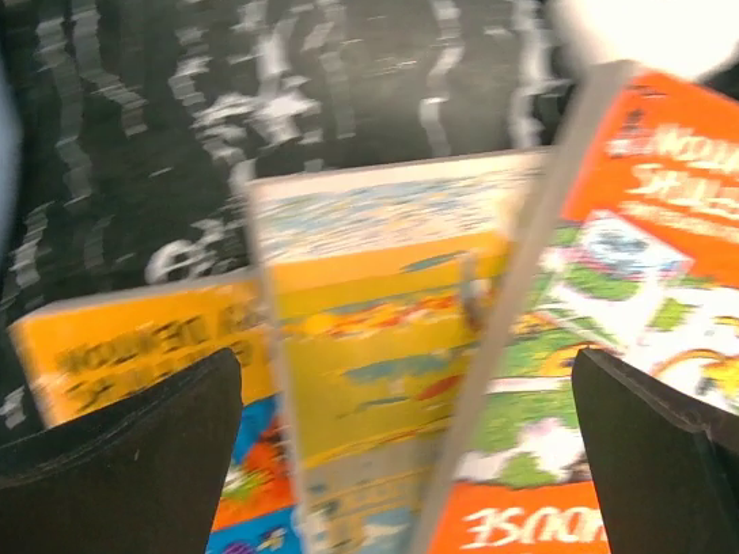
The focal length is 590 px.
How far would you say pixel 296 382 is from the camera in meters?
0.203

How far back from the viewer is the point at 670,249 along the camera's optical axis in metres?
0.182

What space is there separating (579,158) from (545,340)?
5.9 centimetres

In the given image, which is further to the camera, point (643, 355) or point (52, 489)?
point (643, 355)

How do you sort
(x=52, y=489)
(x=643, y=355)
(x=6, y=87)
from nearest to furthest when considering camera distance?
(x=52, y=489), (x=643, y=355), (x=6, y=87)

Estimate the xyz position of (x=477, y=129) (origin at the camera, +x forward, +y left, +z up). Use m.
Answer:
(0.232, -0.043, 0.058)

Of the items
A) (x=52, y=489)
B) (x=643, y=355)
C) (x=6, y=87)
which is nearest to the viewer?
(x=52, y=489)

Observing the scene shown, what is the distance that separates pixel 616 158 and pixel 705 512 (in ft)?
0.388

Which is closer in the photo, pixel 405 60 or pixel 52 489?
pixel 52 489

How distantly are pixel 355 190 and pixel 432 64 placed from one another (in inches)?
2.70

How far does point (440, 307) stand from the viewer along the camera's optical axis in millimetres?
212

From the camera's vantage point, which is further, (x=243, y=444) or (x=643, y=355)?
(x=243, y=444)

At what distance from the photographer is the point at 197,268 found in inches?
9.77

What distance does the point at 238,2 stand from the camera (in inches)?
8.73

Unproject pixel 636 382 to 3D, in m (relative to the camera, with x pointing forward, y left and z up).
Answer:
(0.111, -0.052, -0.021)

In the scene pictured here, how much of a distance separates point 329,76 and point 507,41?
0.070m

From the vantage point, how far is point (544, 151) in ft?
0.686

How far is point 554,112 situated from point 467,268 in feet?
0.248

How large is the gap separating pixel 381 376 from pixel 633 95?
123 millimetres

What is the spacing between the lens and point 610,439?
0.386ft

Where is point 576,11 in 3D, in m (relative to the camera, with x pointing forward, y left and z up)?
(0.196, -0.071, 0.091)

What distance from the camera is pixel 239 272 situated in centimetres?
24.7

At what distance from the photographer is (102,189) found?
0.789 ft
